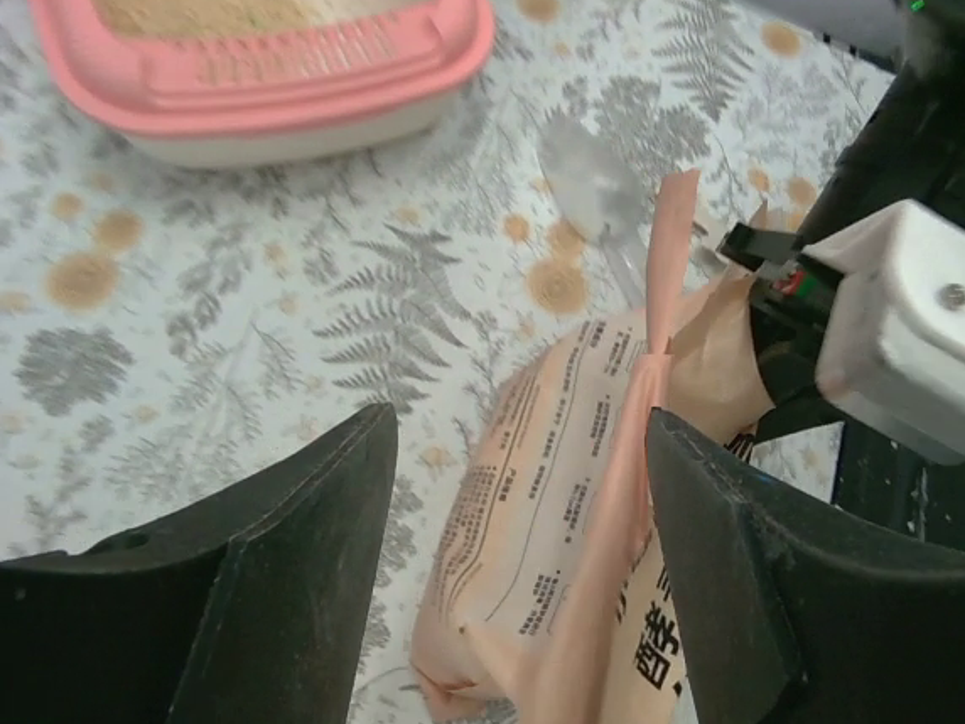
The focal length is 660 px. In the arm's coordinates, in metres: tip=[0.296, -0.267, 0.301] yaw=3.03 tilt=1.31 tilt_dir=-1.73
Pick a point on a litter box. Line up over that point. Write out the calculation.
Litter box: pixel (395, 31)
Going straight down, the gripper lands at: (440, 563)
Offset right in the picture ~ -0.056 m
Offset up in the picture ~ 0.316 m
Picture right, in the arm's axes = (cos(yaw), sin(yaw)) = (cos(3.03), sin(3.03)) = (-0.994, 0.111)
Picture up, in the arm's axes = (-sin(yaw), cos(yaw)) = (-0.111, -0.994)
Move = offset right * picture right + offset up * picture up = -0.056 * (-0.994, 0.111) + 0.316 * (-0.111, -0.994) = (0.021, -0.320) m
Goal = tip + move = (0.296, -0.267) + (0.021, -0.320) = (0.317, -0.587) m
Distance to move = sqrt(0.021**2 + (-0.320)**2) = 0.321 m
Lined up before moving (within 0.02 m)? 0.321 >= 0.02, so no
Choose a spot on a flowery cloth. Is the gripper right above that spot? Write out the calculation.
Flowery cloth: pixel (196, 321)
Going straight down, the gripper lands at: (440, 563)
Offset right in the picture ~ -0.166 m
Offset up in the picture ~ 0.142 m
Picture right, in the arm's axes = (cos(yaw), sin(yaw)) = (cos(3.03), sin(3.03)) = (-0.994, 0.111)
Picture up, in the arm's axes = (-sin(yaw), cos(yaw)) = (-0.111, -0.994)
Move = offset right * picture right + offset up * picture up = -0.166 * (-0.994, 0.111) + 0.142 * (-0.111, -0.994) = (0.149, -0.160) m
Goal = tip + move = (0.296, -0.267) + (0.149, -0.160) = (0.445, -0.427) m
Distance to move = sqrt(0.149**2 + (-0.160)**2) = 0.219 m
Lined up (within 0.02 m)? 0.219 >= 0.02, so no
